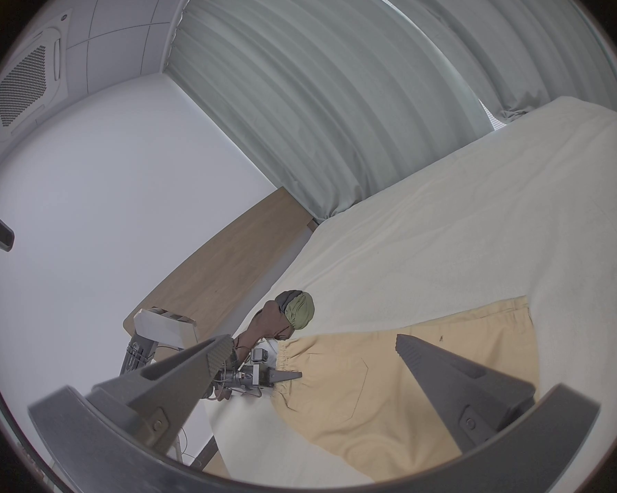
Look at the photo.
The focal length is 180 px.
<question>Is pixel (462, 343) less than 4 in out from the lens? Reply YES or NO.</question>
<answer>NO</answer>
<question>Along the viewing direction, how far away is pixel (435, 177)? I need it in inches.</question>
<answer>approximately 26.6 in</answer>
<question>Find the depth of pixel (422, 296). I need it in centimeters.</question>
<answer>approximately 31.4 cm</answer>
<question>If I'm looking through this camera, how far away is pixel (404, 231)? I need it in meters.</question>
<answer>approximately 0.543 m</answer>
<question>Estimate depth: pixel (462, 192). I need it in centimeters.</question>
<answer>approximately 44.9 cm</answer>
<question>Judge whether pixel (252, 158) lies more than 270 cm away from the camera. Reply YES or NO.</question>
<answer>NO</answer>
